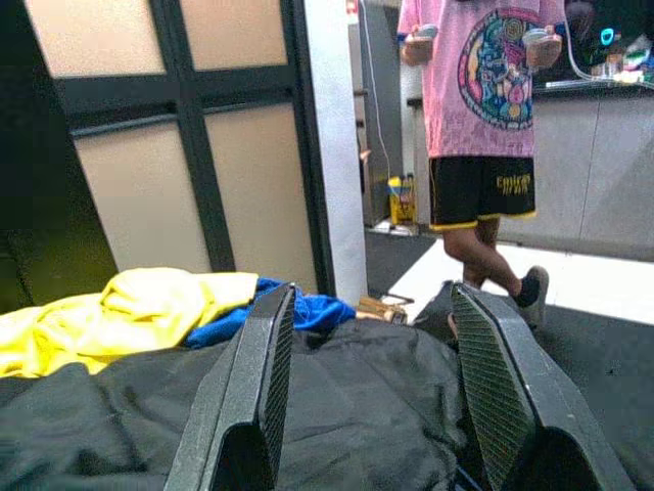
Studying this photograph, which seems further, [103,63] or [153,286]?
[103,63]

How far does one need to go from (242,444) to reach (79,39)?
788 mm

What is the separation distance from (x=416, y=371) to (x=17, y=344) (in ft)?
1.066

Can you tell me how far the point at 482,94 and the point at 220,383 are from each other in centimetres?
119.5

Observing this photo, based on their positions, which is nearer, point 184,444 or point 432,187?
point 184,444

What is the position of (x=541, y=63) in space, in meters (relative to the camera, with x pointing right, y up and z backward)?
(0.521, 0.425, -1.003)

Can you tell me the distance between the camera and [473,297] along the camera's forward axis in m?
0.102

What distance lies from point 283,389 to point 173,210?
2.637 ft

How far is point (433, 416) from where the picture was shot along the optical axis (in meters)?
0.285

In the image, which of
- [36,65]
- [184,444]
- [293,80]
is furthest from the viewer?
[293,80]

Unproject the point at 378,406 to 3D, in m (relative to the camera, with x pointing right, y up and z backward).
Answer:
(0.034, -0.106, -0.268)

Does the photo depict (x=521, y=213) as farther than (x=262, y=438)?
Yes

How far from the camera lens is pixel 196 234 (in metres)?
0.878

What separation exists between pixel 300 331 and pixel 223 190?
1.966ft

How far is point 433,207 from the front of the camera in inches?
49.00

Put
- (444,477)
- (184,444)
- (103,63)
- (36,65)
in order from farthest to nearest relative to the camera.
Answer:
(103,63)
(36,65)
(444,477)
(184,444)

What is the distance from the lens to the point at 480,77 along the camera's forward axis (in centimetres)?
110.6

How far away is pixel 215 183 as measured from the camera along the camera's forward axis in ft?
2.894

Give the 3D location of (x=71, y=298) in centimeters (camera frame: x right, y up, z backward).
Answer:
(-23.7, -5.4, -39.1)

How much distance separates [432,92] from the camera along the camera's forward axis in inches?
47.38

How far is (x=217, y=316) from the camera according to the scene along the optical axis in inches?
14.48

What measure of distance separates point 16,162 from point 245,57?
63.8cm

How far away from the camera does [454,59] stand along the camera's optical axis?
3.712 feet
